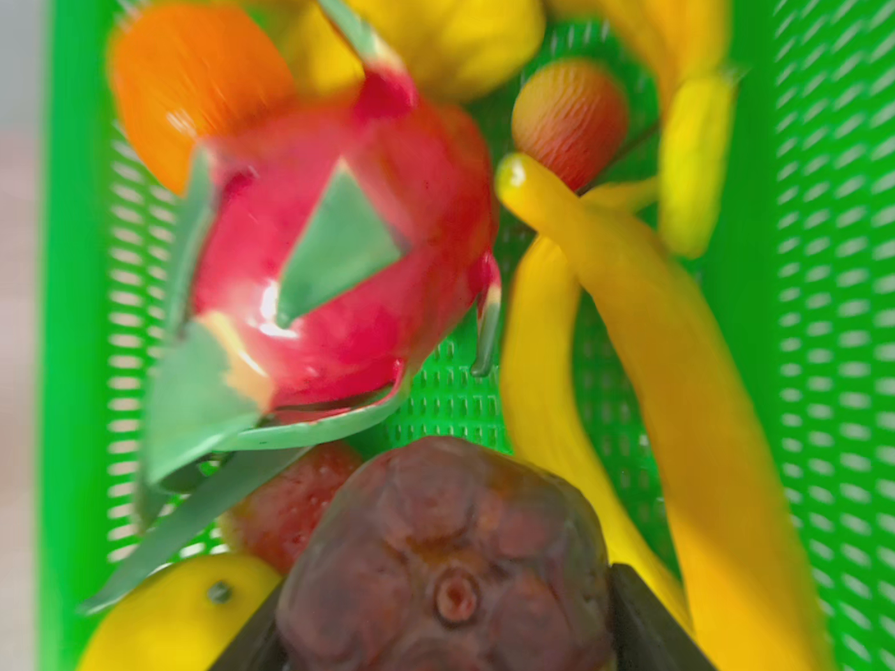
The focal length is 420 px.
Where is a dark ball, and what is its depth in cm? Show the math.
Pixel: (451, 586)
Endpoints: (287, 579), (608, 579)
Apparent size = 608 - 287 = 321 px
Real size ~ 5.6 cm
Depth = focal length * real size / apparent size = 420 * 5.6 / 321 = 7.3 cm
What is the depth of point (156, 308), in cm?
16.7
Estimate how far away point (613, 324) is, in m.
0.130
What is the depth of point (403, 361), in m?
0.138
